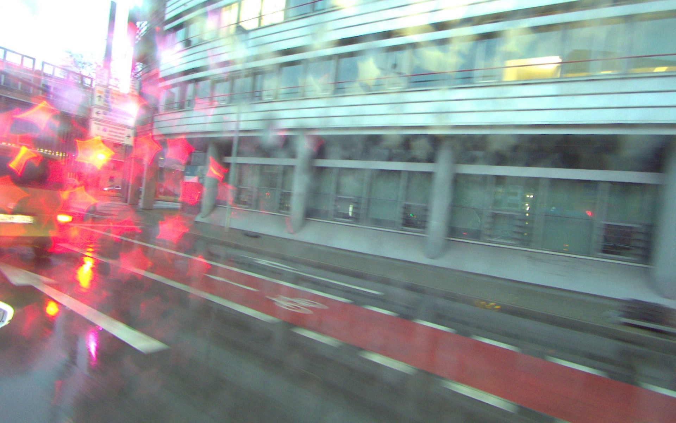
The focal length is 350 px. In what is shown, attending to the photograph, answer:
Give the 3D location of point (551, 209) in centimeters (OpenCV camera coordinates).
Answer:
(665, -33, 1088)

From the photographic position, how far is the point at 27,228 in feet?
19.1

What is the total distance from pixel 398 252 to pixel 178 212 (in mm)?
19307

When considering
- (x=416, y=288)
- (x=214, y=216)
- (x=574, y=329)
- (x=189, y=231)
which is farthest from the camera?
(x=214, y=216)

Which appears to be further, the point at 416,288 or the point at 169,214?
the point at 169,214

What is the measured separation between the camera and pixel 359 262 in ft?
37.6

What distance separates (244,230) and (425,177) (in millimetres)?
8381

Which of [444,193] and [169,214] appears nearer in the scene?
[444,193]

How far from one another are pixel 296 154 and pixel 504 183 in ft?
28.5

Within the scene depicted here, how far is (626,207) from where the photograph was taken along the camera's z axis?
10066 mm

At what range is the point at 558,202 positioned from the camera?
1084 cm

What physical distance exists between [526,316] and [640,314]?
2.11 m

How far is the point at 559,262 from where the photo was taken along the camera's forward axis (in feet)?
33.6

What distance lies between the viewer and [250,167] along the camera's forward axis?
694 inches

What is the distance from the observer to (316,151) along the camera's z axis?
15.2 metres

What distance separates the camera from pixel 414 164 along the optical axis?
499 inches

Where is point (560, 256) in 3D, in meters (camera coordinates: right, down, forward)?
(6.58, 1.03, 10.34)

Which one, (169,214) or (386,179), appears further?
(169,214)

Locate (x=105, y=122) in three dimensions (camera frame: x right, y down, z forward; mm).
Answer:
(-13319, -5409, 19764)

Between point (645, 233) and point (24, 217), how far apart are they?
47.1 ft

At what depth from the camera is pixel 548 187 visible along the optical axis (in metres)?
11.0

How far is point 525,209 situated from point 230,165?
1419cm

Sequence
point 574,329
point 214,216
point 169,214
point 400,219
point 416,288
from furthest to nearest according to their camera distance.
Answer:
point 169,214
point 214,216
point 400,219
point 416,288
point 574,329
